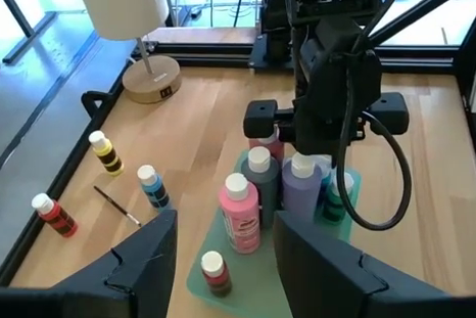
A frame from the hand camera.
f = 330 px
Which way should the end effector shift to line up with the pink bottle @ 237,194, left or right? right
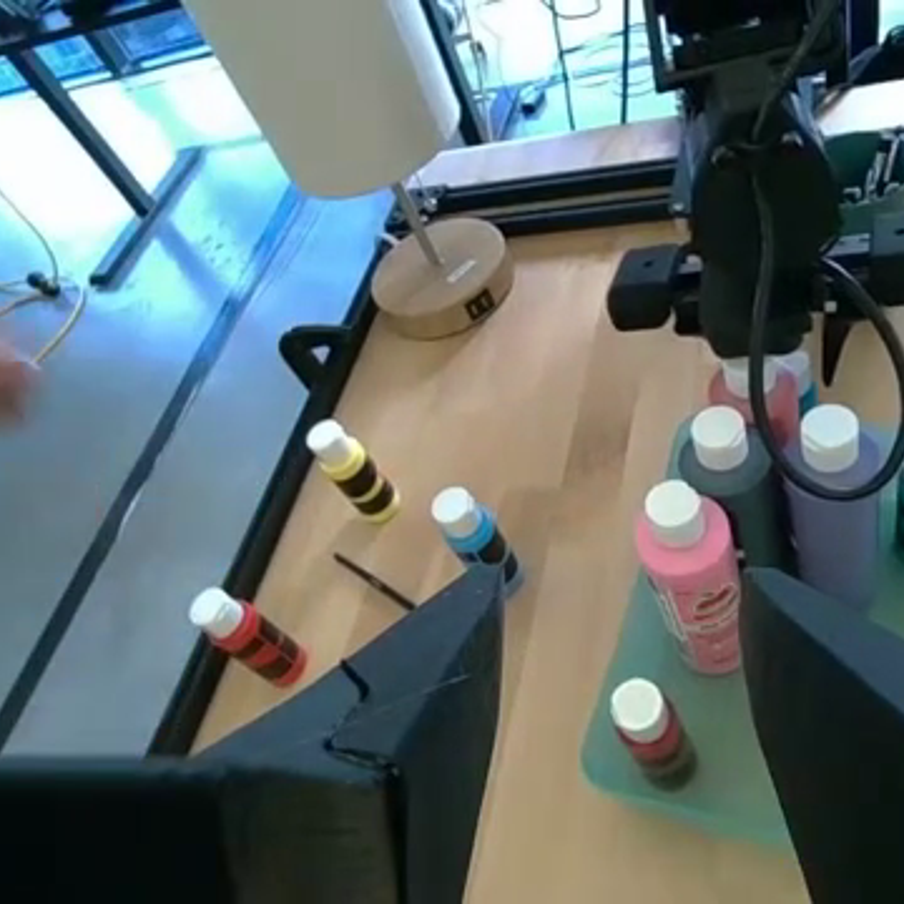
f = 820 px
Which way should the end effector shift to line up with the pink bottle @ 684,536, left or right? right
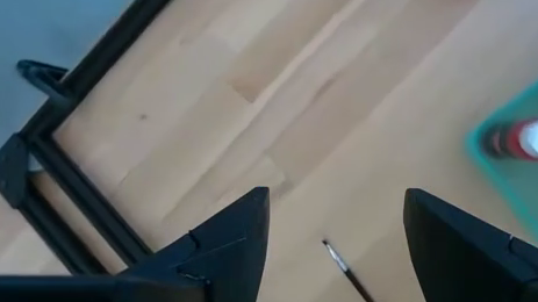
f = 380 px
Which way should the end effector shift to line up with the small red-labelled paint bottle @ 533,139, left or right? right
